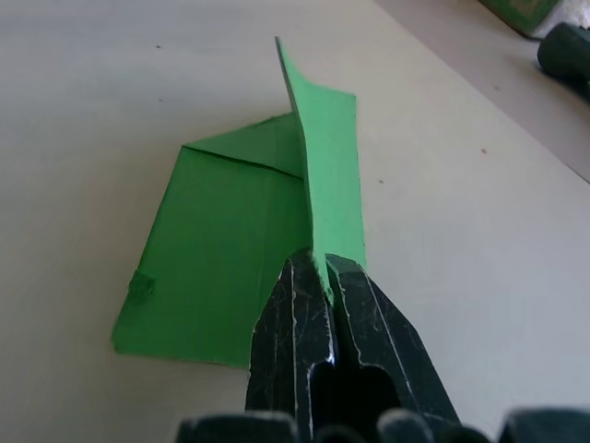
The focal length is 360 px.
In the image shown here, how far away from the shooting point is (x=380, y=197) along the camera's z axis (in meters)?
0.14

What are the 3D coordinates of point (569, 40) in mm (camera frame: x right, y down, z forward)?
(176, -114, 226)

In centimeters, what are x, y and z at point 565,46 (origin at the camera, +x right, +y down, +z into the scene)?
(17.4, -11.0, 22.7)

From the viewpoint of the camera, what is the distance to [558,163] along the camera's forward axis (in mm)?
183

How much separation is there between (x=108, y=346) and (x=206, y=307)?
0.03m

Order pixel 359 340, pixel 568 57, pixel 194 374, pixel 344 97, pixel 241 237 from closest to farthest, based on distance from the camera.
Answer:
pixel 359 340, pixel 194 374, pixel 241 237, pixel 344 97, pixel 568 57

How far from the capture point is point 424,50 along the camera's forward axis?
22.3 cm

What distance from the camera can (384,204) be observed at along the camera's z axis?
14.0cm

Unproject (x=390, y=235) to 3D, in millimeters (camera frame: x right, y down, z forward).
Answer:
(35, 6, 133)

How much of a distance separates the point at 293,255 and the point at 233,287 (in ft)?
0.09

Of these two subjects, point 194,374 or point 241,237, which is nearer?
point 194,374

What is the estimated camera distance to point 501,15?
286 millimetres

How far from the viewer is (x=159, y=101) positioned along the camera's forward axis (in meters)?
0.14

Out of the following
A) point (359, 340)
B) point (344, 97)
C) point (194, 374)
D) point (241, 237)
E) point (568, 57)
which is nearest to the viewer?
point (359, 340)

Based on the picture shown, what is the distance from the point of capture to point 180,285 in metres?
0.11

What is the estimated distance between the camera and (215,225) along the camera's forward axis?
0.12 m

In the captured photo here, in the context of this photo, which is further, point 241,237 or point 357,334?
point 241,237

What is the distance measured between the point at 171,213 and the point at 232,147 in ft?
0.12

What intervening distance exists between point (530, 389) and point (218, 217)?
0.11 m

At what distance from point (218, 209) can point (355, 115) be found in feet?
0.26

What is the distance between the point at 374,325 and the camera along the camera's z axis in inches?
2.50

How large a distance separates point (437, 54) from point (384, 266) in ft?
0.54

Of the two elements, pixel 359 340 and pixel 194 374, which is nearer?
pixel 359 340
